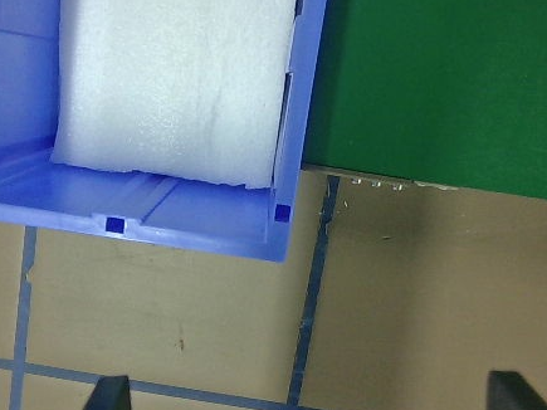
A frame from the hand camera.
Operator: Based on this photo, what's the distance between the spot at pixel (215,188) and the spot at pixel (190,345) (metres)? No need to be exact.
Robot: 0.15 m
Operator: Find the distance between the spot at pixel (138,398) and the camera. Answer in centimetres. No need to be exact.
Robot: 51 cm
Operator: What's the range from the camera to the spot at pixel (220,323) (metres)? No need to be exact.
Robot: 0.50 m
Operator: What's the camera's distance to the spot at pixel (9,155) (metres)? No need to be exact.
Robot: 0.38 m
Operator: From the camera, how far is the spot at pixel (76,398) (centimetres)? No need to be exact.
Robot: 52 cm
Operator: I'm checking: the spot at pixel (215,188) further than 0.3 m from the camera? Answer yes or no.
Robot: Yes
